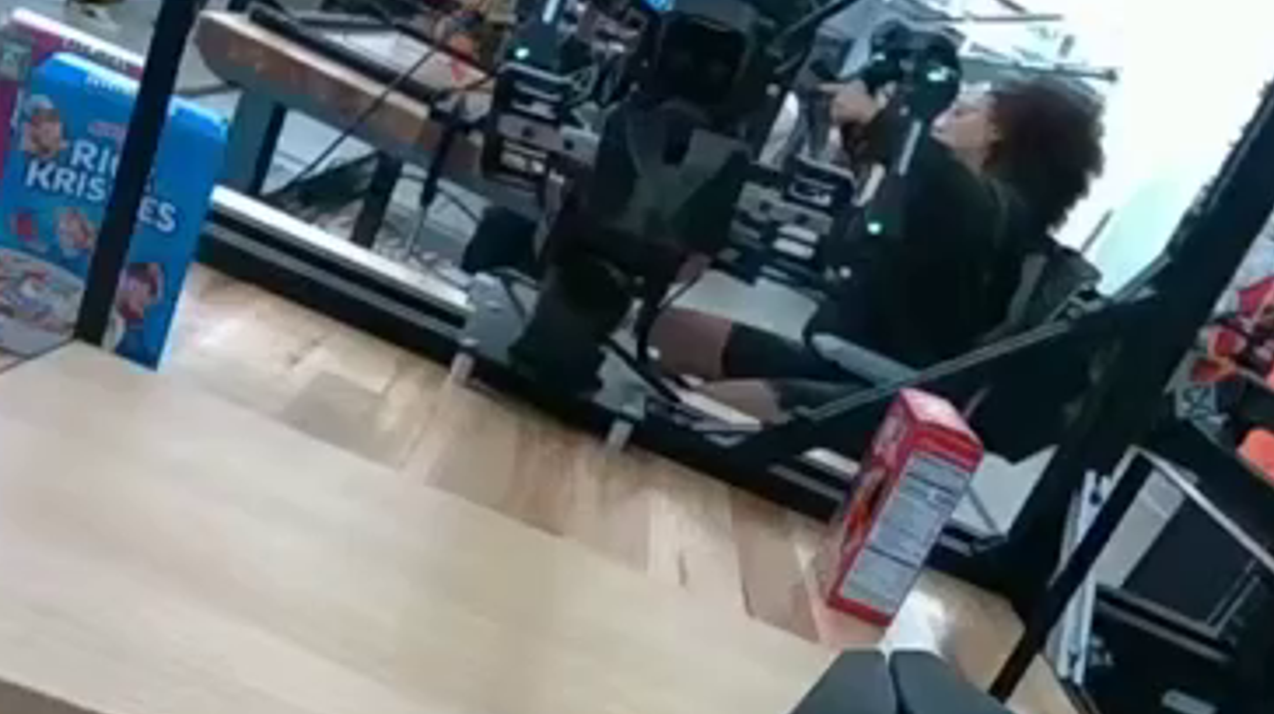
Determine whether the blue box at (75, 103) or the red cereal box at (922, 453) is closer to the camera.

The blue box.

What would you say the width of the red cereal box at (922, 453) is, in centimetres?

5.9 cm.

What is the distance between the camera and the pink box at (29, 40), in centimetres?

47.4 cm.

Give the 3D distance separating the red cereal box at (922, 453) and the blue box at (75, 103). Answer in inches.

16.9 in.

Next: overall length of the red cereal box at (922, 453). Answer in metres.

0.133 m.

